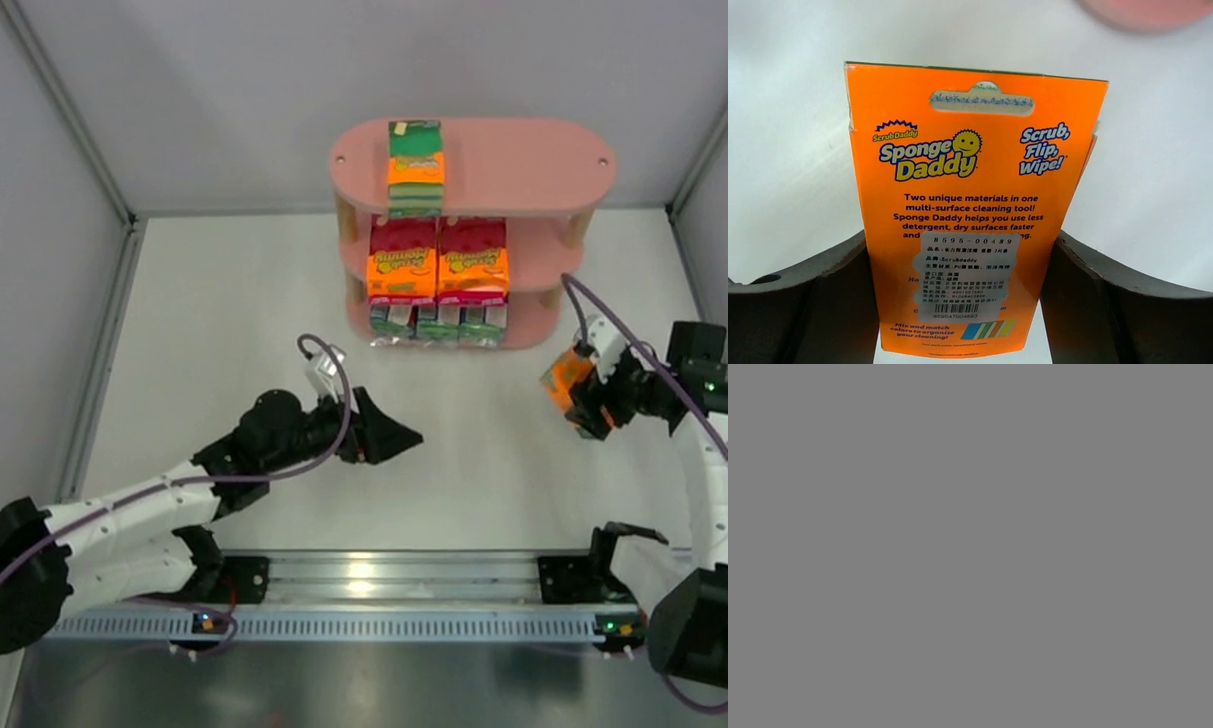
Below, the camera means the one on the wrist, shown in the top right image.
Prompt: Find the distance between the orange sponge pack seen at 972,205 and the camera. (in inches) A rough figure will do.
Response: About 4 inches from the camera.

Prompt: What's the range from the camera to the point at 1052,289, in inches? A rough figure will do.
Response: 4 inches.

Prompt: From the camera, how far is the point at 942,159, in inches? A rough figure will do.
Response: 3 inches or so.

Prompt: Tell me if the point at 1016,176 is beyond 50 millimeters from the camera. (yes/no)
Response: Yes.

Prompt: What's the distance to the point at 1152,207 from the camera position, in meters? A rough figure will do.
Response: Estimated at 0.28 meters.

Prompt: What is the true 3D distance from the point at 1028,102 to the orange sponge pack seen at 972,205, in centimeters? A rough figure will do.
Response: Roughly 4 centimeters.

